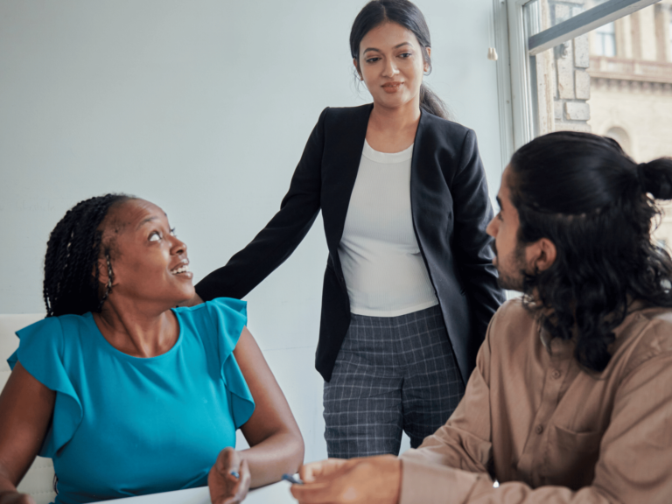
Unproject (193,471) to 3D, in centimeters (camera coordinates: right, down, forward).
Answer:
(-26, 40, 112)

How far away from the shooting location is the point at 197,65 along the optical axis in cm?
261

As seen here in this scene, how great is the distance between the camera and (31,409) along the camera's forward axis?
1.06 metres

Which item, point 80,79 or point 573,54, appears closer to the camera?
point 80,79

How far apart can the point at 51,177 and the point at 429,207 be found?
161 centimetres

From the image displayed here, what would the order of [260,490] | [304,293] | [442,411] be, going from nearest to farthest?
[260,490], [442,411], [304,293]

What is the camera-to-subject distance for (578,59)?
296 centimetres

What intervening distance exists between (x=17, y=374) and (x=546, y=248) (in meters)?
0.92

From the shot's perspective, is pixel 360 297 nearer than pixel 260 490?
No

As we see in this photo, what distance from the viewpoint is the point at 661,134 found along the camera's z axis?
8.46 feet

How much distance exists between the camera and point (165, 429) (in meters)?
1.11

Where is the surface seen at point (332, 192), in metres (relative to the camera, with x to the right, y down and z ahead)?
(-0.01, -0.15, 1.53)

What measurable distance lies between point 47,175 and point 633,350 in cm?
220

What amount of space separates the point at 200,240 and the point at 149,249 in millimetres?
1386

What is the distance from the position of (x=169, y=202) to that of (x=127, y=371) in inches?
58.8

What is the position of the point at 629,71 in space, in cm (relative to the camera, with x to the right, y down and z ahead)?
(137, -85, 275)

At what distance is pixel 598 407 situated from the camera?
86 cm

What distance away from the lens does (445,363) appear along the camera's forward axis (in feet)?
4.77

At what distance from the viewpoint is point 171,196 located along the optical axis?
2556 mm

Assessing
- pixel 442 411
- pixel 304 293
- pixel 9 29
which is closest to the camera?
pixel 442 411

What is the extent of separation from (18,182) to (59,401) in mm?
1516

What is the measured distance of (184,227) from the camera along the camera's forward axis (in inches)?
101
